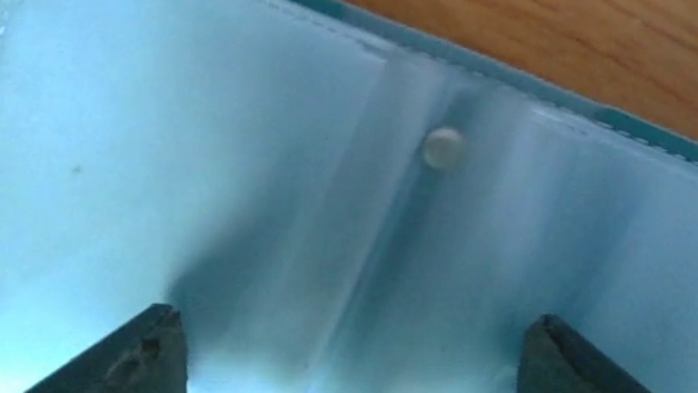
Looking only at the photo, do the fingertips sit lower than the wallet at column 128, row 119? Yes.
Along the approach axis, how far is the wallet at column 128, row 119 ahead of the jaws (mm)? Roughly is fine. 9 millimeters.
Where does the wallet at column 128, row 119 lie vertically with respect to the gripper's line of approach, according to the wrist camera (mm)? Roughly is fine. Up by 34 millimeters.
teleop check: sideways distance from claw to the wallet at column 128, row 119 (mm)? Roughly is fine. Left by 34 millimeters.
